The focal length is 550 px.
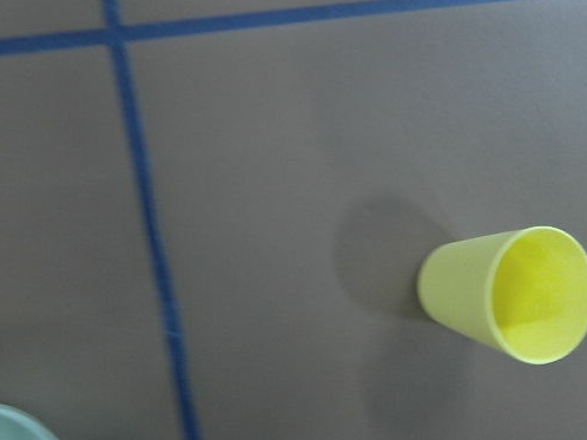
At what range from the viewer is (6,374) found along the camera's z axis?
0.933 ft

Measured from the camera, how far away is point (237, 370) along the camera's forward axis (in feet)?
1.080

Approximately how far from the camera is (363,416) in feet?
1.173

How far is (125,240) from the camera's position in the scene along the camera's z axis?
309 millimetres

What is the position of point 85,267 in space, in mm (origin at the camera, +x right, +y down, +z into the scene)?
(-116, 26, 301)

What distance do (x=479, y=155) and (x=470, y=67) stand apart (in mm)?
63

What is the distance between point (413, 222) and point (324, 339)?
100mm

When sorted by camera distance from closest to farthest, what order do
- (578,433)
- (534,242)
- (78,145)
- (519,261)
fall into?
(78,145)
(534,242)
(519,261)
(578,433)

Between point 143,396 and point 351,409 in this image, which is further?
point 351,409

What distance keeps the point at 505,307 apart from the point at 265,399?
17.0cm

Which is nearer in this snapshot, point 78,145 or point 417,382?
point 78,145

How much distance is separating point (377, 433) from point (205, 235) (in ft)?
0.567

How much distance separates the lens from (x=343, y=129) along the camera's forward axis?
0.360 m

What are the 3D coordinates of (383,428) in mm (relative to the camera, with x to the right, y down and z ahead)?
(59, 137, 362)

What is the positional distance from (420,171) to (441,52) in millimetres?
86

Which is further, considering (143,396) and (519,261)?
(519,261)

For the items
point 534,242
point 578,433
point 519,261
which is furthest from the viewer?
point 578,433

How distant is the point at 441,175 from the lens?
0.386 meters

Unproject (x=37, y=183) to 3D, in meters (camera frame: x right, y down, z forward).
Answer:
(-0.140, -0.020, 0.294)

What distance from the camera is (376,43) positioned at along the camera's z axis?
1.220ft

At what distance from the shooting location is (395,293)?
0.369m

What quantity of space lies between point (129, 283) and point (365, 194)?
6.34 inches

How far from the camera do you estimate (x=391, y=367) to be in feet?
1.201
